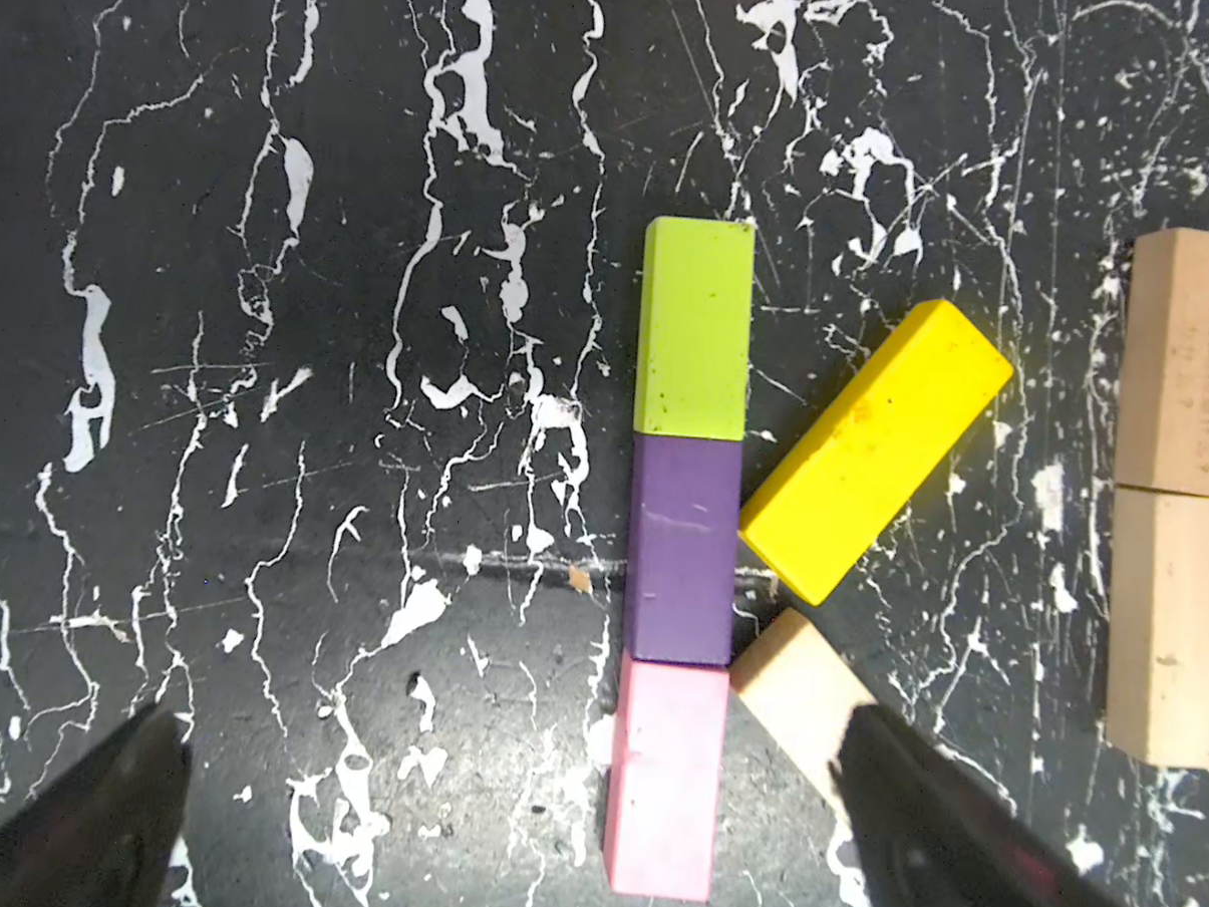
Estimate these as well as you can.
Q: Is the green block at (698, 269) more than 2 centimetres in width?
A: yes
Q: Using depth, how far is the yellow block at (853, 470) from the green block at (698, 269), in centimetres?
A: approximately 7.1 centimetres
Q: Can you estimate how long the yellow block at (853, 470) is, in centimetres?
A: approximately 9.1 centimetres
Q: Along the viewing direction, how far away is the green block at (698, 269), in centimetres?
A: approximately 19.8 centimetres
